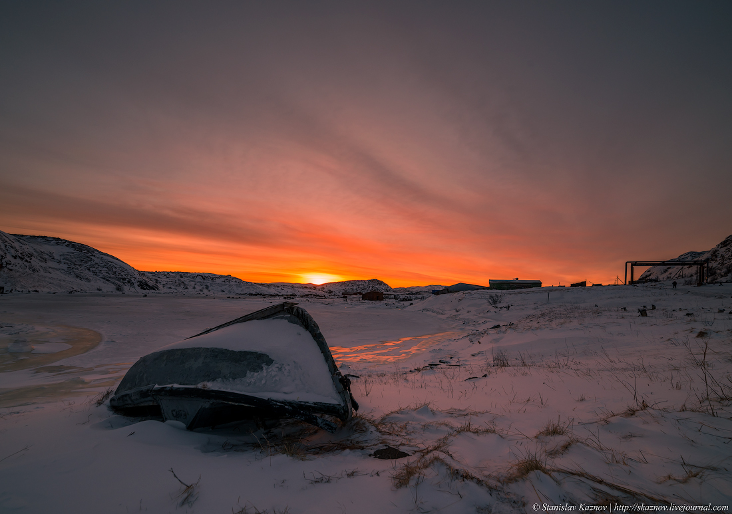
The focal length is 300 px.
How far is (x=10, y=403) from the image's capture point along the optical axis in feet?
17.8

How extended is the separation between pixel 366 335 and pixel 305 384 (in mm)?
13348

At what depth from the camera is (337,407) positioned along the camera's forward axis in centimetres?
358

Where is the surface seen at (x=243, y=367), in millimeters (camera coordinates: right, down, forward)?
(-1535, 1389, 3826)

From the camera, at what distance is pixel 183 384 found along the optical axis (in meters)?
3.73

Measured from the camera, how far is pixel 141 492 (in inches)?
92.5

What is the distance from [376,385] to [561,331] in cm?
919

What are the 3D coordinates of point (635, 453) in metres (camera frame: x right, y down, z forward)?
(2.35, 1.72, 2.65)

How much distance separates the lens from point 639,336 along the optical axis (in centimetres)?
910

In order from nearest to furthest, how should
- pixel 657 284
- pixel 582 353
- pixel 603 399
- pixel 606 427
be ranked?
pixel 606 427, pixel 603 399, pixel 582 353, pixel 657 284

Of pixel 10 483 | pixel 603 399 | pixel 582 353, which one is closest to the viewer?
pixel 10 483

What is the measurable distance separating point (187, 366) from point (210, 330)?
64.2 inches

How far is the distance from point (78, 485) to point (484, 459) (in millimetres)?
3342

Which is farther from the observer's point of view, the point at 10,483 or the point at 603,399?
the point at 603,399

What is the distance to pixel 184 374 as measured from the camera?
12.6ft

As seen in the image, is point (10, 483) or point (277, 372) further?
point (277, 372)

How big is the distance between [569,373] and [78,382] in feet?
35.2

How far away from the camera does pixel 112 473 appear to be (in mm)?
2561

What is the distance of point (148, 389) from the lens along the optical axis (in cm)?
388

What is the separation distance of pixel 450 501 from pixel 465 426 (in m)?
1.59

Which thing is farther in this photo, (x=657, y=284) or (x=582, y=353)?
(x=657, y=284)

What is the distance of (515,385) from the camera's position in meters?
5.55

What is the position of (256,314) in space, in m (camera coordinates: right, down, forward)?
(-1.78, 0.94, 4.96)
